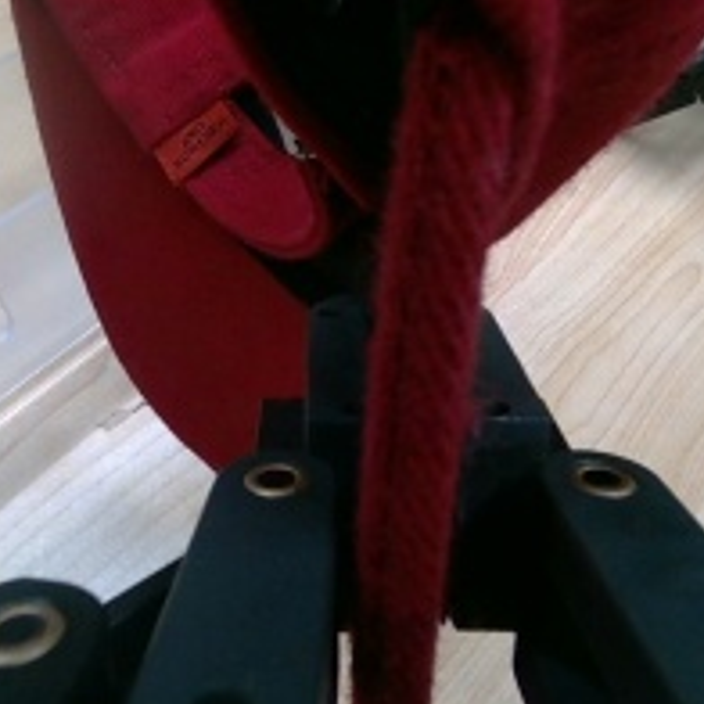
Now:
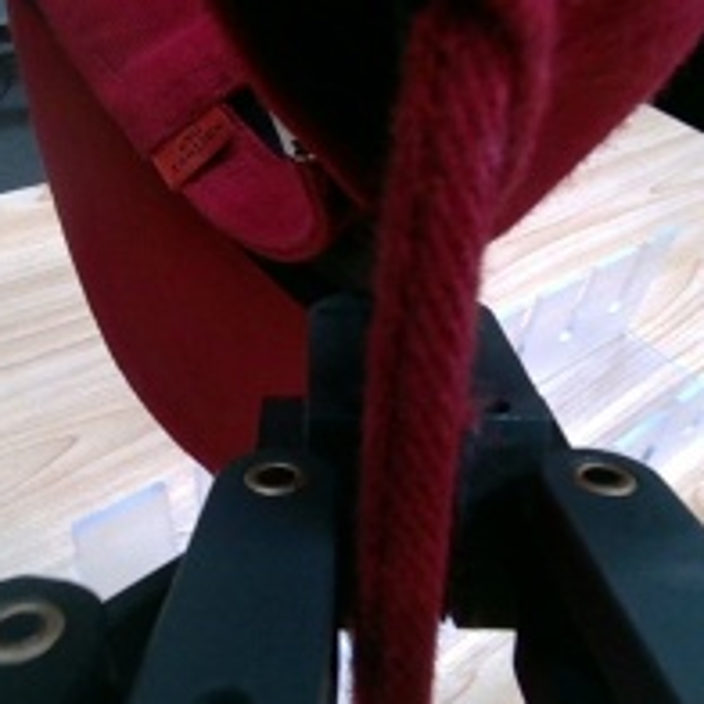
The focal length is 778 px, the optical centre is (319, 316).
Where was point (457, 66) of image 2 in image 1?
on the gripper
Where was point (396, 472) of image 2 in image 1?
on the gripper
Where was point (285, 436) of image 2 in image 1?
on the gripper
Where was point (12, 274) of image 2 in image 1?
out of view
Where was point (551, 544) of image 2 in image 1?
on the gripper
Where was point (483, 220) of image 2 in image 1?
on the gripper
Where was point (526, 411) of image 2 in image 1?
on the gripper
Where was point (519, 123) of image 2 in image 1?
on the gripper
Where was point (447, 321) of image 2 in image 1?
on the gripper
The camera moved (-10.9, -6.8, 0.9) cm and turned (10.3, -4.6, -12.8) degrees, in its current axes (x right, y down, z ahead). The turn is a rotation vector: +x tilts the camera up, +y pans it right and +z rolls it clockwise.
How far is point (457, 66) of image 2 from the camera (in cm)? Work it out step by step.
Match in image 1: it moves with the camera, so can't triangulate
Depth ≈ 5.4 cm
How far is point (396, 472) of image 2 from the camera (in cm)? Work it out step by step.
Match in image 1: it moves with the camera, so can't triangulate
Depth ≈ 6.5 cm
